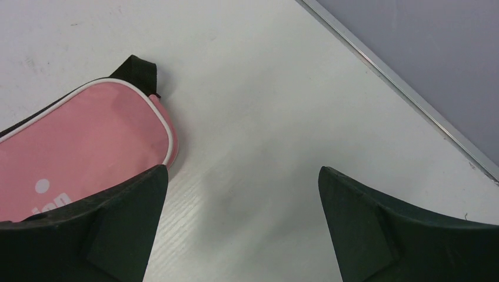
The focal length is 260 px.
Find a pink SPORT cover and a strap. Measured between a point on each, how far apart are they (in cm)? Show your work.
Pink SPORT cover: at (99, 137), depth ≈ 22.3 cm
Strap: at (136, 71), depth ≈ 21.8 cm
Offset across the image ≈ 6.6 cm
Depth offset = 22.3 - 21.8 = 0.5 cm
Distance = √(offset across the image² + depth offset²) = √(6.6² + 0.5²) = 6.6 cm
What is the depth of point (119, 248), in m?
0.093
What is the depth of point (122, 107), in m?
0.217
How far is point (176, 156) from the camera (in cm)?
21.9
